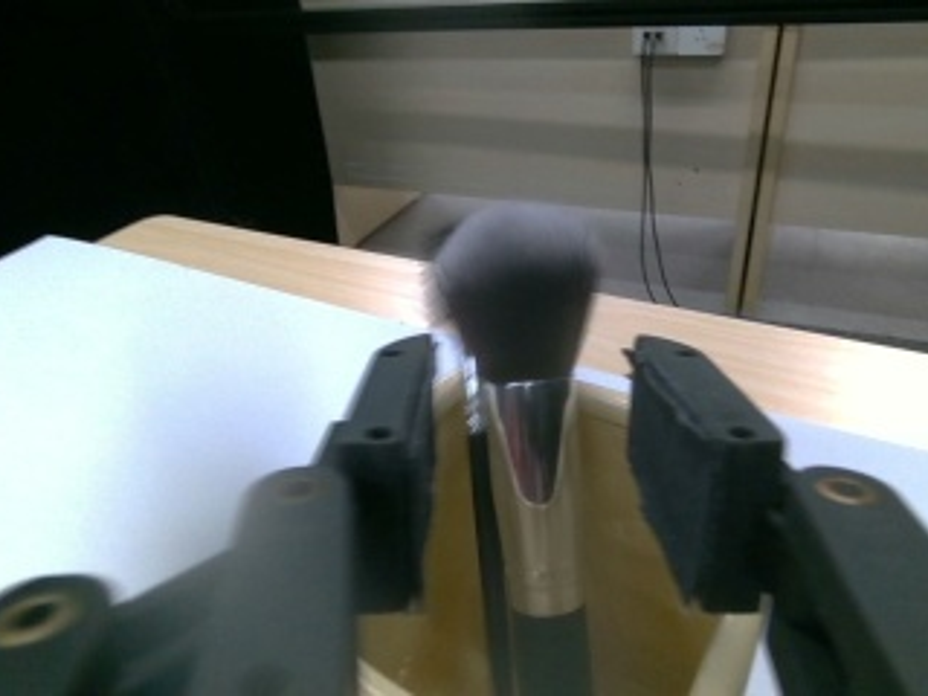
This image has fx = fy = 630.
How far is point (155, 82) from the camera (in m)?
1.12
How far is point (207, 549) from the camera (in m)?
0.26
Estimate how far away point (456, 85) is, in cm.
145.4
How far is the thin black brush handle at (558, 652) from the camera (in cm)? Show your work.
Physical span ≈ 1.3 cm
Edges: (517, 656), (586, 650)
Span in the image = √((586 - 517)² + (656 - 650)²) = 69 px
Distance from the camera = focal length × physical span / span in the image = 630 × 1.3 / 69 = 11.9 cm
